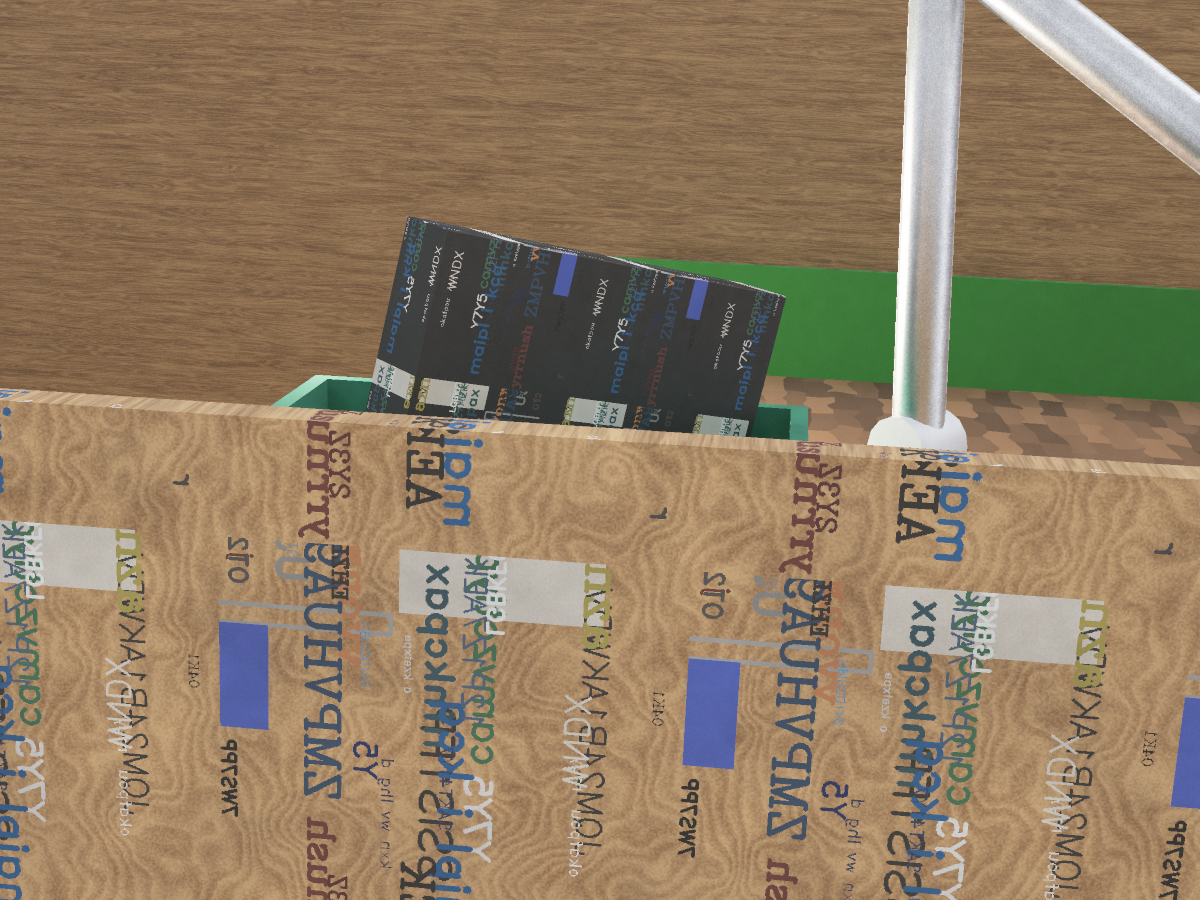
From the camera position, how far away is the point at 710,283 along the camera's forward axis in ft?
4.04

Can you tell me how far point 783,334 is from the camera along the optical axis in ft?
8.50

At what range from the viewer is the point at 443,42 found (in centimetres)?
421.4

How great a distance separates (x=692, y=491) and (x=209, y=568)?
0.19 metres

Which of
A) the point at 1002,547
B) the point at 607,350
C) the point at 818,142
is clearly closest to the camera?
the point at 1002,547

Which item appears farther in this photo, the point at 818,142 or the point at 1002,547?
the point at 818,142

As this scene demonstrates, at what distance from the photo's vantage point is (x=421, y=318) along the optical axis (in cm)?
110.8

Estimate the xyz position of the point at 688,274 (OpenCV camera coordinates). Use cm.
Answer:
(6.5, -13.0, 125.3)

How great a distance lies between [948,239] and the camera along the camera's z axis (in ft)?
4.48

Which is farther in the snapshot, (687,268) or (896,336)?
(687,268)

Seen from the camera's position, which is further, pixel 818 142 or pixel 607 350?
pixel 818 142

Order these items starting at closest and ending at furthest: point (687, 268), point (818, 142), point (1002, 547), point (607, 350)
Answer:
point (1002, 547) → point (607, 350) → point (687, 268) → point (818, 142)

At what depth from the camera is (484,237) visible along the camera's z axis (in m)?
1.11

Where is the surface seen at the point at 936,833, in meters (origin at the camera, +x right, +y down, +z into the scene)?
(0.126, 0.144, 0.635)

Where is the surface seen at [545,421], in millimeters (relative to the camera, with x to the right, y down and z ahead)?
(-38, -20, 1179)

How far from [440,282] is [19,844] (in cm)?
51.3

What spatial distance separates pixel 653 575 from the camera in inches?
24.57

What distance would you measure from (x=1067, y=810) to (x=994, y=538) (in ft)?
0.36

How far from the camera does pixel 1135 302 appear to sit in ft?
8.28

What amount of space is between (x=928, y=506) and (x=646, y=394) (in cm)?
62.7

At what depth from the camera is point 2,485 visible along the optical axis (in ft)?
2.11

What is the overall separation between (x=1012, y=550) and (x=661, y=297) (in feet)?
2.06

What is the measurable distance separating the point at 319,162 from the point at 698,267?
2.01 meters
